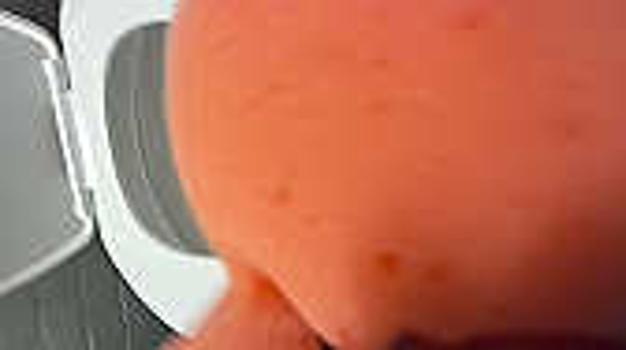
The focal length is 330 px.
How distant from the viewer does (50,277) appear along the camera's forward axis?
0.683 metres

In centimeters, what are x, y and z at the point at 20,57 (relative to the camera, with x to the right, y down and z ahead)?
(-35.3, -15.0, 40.2)

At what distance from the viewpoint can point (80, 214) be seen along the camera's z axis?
43.0 cm

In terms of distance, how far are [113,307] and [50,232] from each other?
48.4cm

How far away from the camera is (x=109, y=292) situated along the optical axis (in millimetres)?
793

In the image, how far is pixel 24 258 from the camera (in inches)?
15.88

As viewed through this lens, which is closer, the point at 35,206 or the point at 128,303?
the point at 35,206

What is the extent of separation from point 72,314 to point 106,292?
7.6 centimetres

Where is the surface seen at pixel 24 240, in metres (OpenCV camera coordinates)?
(-0.353, 0.079, 0.407)

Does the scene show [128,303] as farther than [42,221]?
Yes

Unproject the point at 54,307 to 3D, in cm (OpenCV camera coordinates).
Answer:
(-54.4, 28.2, 70.3)

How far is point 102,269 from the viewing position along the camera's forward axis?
0.770 metres

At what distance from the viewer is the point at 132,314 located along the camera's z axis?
851mm

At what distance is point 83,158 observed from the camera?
0.414m

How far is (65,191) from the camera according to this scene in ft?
1.400

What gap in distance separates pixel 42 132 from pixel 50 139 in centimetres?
1.2

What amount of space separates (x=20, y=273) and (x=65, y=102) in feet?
0.718

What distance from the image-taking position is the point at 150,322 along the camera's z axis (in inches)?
35.23

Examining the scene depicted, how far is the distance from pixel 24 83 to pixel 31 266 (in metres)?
0.229
